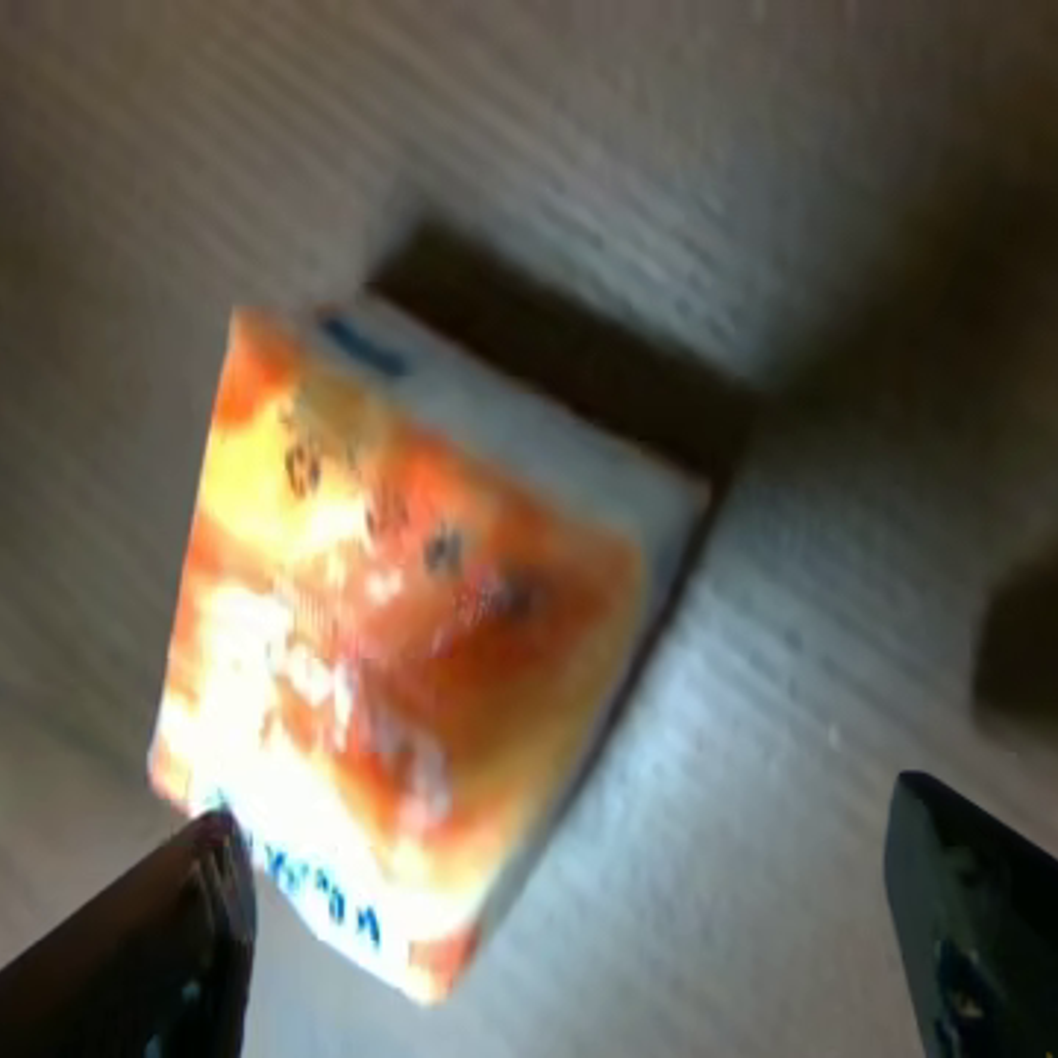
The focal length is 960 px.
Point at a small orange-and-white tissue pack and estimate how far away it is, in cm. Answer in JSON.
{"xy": [439, 542], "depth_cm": 9.2}
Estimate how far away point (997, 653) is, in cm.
10.1
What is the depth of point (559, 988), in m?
0.147
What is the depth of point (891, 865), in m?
0.094
